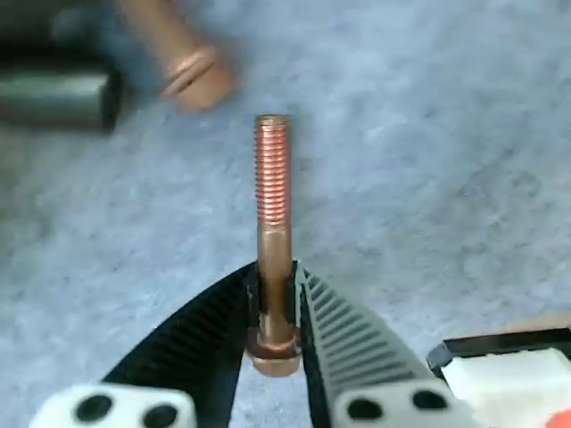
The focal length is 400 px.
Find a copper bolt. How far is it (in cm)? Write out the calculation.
Pixel: (272, 342)
Endpoints: (263, 116), (275, 375)
Size in the image = √((275 − 263)² + (375 − 116)²) = 259 px
Actual size ≈ 7.4 cm
Distance = focal length × actual size / size in the image = 400 × 7.4 / 259 = 11.4 cm
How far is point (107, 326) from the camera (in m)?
0.143
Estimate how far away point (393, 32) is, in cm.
9.3
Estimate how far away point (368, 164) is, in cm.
11.5
